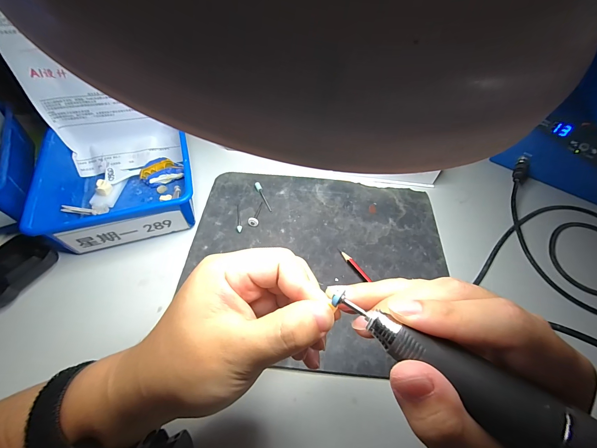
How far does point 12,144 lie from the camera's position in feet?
1.011

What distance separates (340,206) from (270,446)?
0.261 m

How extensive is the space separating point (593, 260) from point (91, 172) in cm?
65.2

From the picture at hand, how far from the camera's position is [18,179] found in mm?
305

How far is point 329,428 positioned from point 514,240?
0.313 m

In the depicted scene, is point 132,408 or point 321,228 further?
point 321,228

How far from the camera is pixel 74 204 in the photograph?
32.7cm

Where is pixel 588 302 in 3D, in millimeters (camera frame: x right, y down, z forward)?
(320, 87, 303)

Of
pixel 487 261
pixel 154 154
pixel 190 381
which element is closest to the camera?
pixel 190 381

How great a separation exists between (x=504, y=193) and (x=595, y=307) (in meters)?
0.160

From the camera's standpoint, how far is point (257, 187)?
0.370m

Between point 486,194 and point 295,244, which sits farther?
point 486,194

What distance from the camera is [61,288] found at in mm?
302

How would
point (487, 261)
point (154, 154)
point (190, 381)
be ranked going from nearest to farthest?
point (190, 381) < point (487, 261) < point (154, 154)

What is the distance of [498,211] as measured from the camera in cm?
37.2

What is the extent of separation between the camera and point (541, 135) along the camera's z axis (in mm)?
396

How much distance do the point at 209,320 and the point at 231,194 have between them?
24.8 centimetres

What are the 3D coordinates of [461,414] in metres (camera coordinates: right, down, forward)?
(0.061, 0.071, 0.102)

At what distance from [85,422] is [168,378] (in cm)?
5.5

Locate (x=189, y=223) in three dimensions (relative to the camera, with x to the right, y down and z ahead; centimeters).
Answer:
(-12.9, 0.0, 32.5)

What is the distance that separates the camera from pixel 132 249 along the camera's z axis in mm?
323

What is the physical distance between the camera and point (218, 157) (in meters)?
0.414

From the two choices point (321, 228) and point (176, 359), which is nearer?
point (176, 359)
